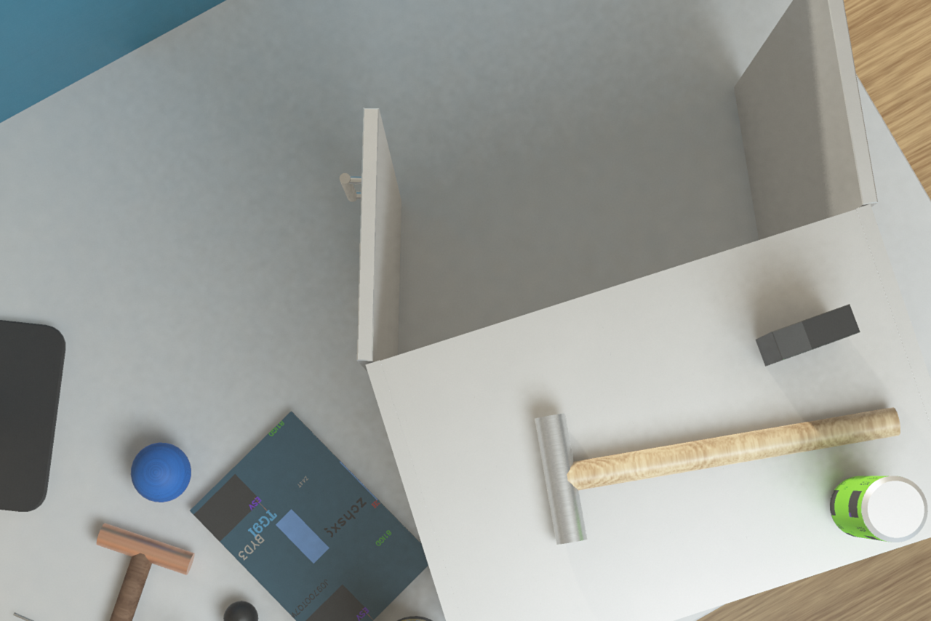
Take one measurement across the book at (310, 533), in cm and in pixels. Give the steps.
Physical size ≈ 23.8 cm
Edge pixels: (240, 461), (384, 608)
Size in pixels = √((384 − 240)² + (608 − 461)²) = 206 px
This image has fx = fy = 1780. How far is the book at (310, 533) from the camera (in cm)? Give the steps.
Depth = focal length × physical size ÷ size in pixels = 1780 × 23.8 ÷ 206 = 205.7 cm
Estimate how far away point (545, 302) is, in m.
2.096
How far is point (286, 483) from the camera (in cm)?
206.2
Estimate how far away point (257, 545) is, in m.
2.056
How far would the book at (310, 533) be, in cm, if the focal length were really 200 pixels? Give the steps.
Depth = focal length × physical size ÷ size in pixels = 200 × 23.8 ÷ 206 = 23.1 cm
